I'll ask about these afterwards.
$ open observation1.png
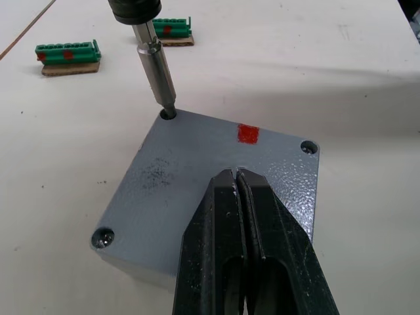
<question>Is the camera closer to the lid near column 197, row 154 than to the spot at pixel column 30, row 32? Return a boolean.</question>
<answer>True</answer>
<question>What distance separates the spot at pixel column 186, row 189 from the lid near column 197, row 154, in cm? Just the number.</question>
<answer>1.6</answer>
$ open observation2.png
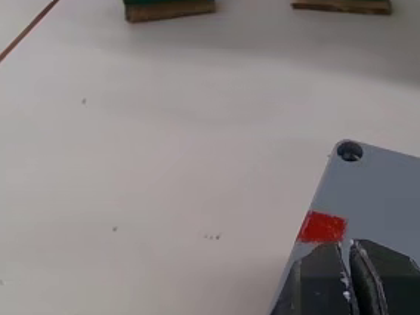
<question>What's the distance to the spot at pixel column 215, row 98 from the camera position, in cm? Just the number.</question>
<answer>25.5</answer>
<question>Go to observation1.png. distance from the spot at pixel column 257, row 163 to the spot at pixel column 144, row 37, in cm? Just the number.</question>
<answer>6.3</answer>
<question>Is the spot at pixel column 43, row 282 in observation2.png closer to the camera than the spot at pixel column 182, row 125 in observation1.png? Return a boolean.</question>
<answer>False</answer>
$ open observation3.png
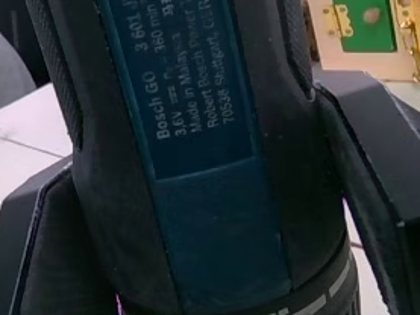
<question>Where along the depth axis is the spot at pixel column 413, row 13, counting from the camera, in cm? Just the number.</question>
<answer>41.7</answer>
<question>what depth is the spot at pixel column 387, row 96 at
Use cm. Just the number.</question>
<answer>7.8</answer>
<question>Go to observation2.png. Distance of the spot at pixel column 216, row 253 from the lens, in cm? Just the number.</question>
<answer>20.4</answer>
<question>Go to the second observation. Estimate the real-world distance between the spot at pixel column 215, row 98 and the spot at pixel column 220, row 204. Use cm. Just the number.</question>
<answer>5.7</answer>
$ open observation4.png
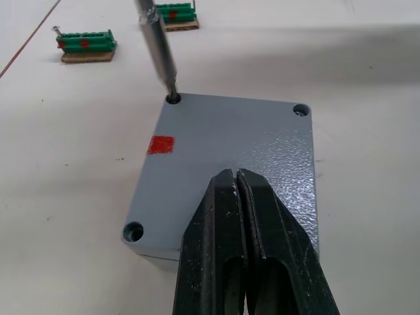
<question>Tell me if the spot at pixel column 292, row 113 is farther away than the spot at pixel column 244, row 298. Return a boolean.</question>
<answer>True</answer>
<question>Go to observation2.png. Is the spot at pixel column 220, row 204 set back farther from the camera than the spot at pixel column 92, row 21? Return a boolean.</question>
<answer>False</answer>
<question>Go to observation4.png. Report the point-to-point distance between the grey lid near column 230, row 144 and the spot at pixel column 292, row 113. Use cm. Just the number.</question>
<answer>3.4</answer>
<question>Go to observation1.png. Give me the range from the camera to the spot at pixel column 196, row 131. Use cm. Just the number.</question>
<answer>11.5</answer>
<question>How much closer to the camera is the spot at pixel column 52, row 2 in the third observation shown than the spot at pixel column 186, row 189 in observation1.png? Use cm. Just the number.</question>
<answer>3.3</answer>
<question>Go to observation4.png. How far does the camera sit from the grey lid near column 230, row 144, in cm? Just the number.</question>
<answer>11.4</answer>
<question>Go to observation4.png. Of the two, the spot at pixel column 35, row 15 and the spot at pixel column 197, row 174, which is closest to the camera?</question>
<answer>spot at pixel column 197, row 174</answer>
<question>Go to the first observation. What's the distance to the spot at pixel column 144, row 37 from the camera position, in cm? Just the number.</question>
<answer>8.4</answer>
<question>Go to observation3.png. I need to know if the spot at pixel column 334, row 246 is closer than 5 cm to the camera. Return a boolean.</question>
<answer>False</answer>
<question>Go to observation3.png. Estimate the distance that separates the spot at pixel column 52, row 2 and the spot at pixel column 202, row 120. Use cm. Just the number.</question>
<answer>2.2</answer>
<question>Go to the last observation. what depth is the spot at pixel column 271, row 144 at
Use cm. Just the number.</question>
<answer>11.3</answer>
